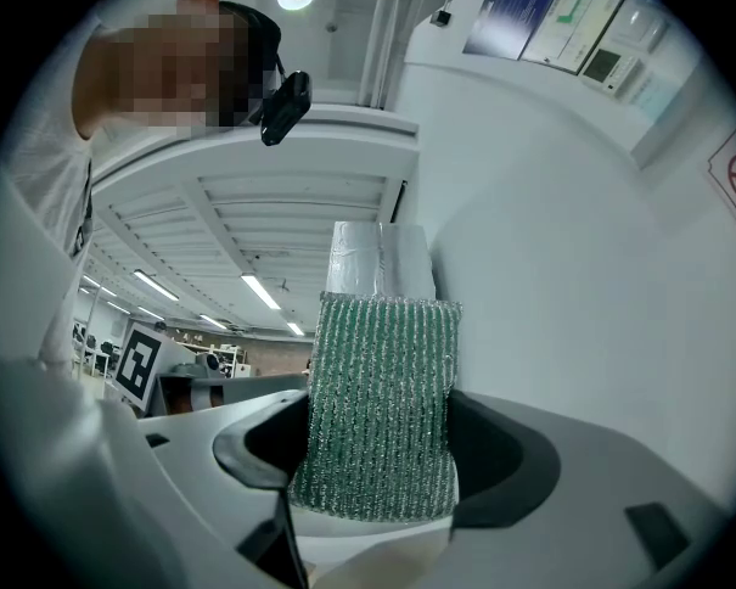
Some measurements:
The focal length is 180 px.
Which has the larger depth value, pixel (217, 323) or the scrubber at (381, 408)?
Between pixel (217, 323) and the scrubber at (381, 408), the object deeper in the scene is pixel (217, 323).
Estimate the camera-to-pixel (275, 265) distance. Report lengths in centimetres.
The camera sees pixel (275, 265) at a depth of 250.6 centimetres.
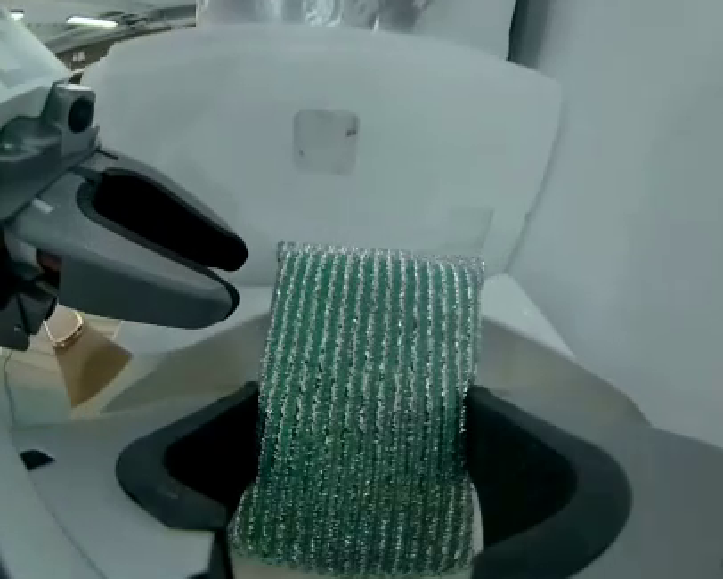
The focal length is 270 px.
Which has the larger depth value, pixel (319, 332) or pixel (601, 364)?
Between pixel (319, 332) and pixel (601, 364), the object deeper in the scene is pixel (601, 364).
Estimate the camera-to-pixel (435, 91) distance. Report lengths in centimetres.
The camera sees pixel (435, 91) at a depth of 19.6 centimetres.
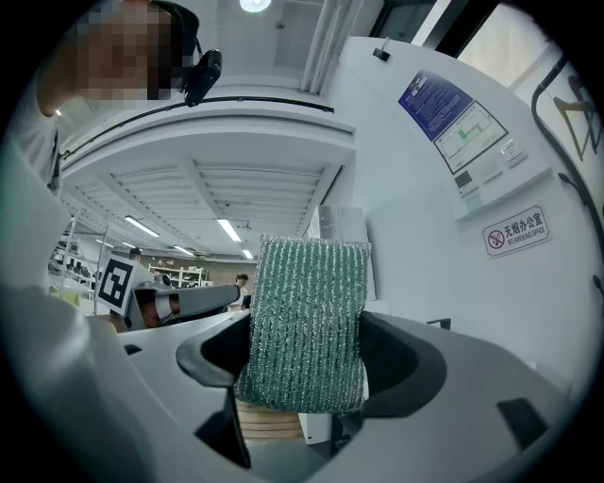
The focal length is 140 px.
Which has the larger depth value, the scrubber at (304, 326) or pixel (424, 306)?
Between the scrubber at (304, 326) and pixel (424, 306), the object deeper in the scene is pixel (424, 306).
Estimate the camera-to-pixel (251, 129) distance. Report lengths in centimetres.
The camera sees pixel (251, 129) at a depth of 102.4 centimetres.
